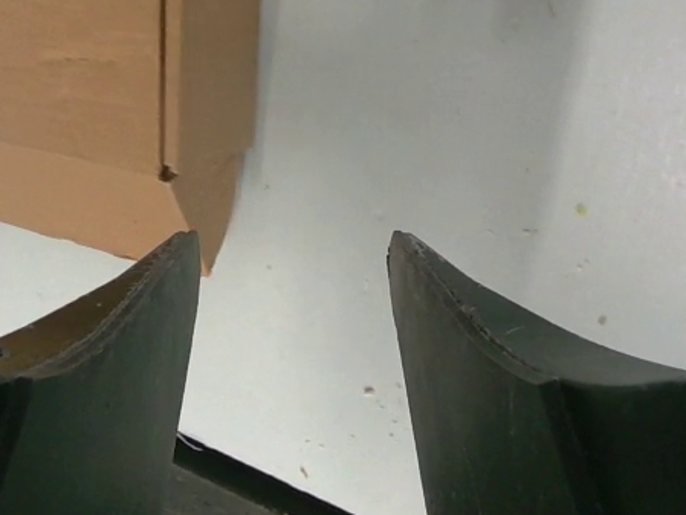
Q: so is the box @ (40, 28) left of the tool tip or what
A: Yes.
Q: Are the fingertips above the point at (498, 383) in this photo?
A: Yes.
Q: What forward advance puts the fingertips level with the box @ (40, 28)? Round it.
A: Around 8 centimetres.
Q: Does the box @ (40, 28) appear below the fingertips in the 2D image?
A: No.
